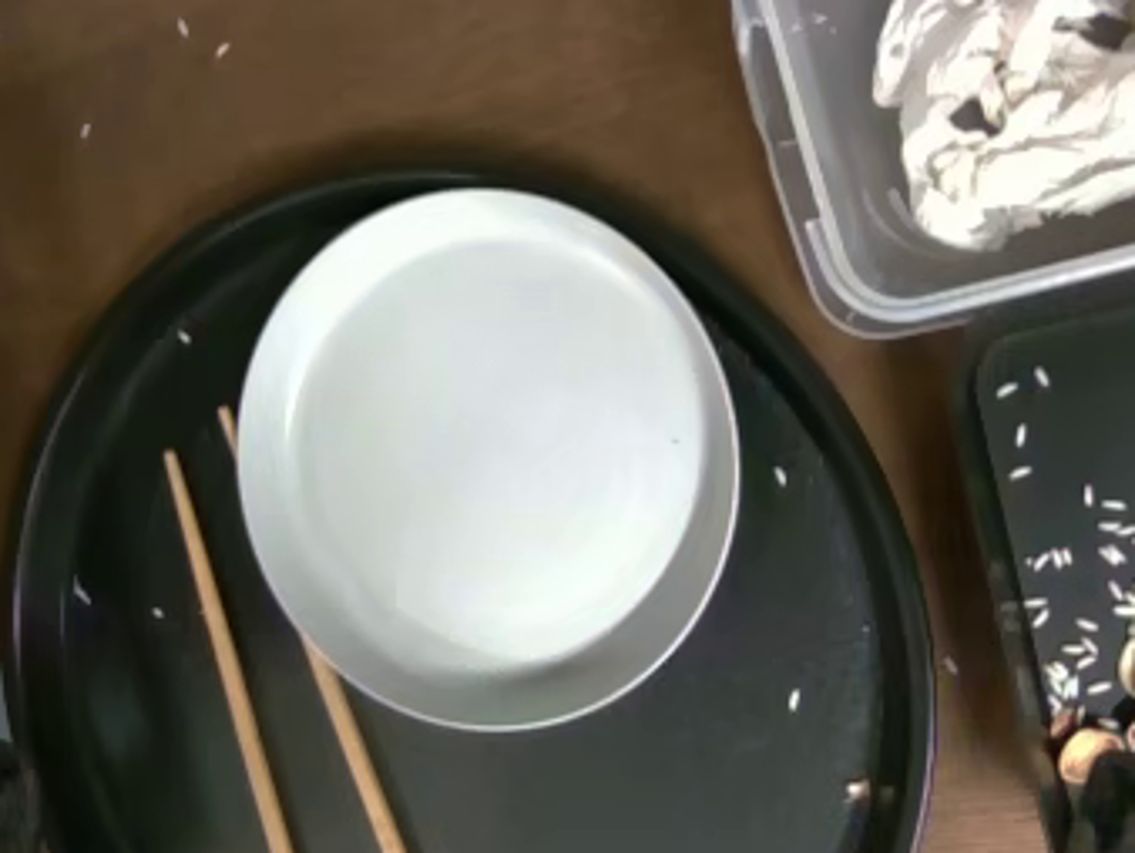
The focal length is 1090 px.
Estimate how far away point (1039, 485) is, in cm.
33.7
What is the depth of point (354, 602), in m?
0.407
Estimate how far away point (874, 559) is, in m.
0.348
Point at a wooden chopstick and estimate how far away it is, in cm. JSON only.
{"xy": [324, 669], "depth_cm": 41.7}
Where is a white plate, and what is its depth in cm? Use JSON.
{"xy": [485, 421], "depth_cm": 39.3}
